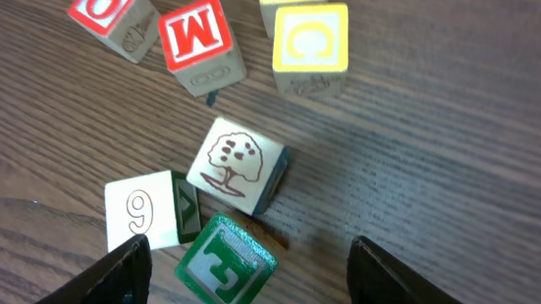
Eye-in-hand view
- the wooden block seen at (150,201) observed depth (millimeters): 127
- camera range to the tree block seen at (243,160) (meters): 0.123
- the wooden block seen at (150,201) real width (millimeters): 39
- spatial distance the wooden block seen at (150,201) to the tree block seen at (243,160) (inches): 1.6
